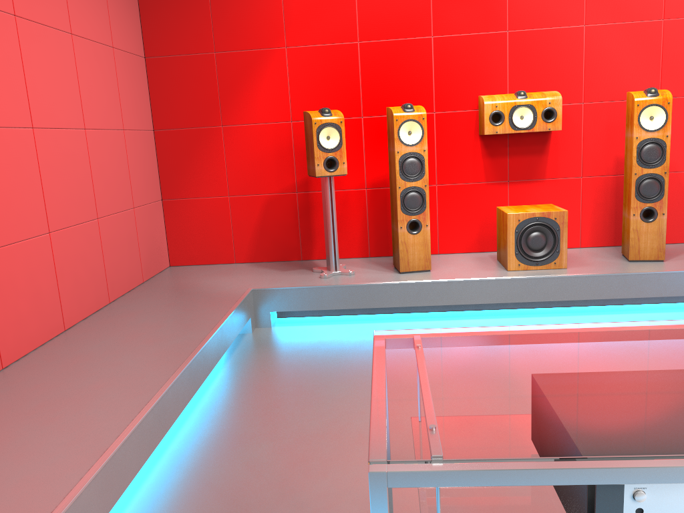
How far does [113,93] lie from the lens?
363 cm

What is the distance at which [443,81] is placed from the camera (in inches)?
159

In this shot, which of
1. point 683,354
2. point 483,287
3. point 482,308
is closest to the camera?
point 683,354

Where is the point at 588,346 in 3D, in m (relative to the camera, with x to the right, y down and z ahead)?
(0.48, 0.18, 1.16)

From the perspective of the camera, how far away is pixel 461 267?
384cm

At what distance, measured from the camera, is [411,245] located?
3730 mm

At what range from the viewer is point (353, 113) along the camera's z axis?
4.13m

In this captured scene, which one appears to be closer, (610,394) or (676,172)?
(610,394)

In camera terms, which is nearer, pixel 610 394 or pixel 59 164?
pixel 610 394

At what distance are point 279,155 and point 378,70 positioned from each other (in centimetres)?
91

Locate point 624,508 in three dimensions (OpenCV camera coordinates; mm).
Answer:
(398, 355, 834)

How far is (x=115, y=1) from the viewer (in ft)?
12.2

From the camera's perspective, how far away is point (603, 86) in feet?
13.1

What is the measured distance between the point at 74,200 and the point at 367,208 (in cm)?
196

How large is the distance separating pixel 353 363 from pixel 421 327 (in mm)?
652

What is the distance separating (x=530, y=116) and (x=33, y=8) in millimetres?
2894

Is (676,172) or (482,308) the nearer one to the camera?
(482,308)

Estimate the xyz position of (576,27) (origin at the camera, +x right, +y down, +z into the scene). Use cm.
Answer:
(155, -151, 392)

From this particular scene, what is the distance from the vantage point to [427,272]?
375 centimetres

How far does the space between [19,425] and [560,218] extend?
299 cm

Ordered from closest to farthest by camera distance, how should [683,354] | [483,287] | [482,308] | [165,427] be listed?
[683,354]
[165,427]
[483,287]
[482,308]

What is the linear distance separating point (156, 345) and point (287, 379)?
0.63 meters

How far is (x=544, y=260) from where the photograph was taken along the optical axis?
3632 millimetres
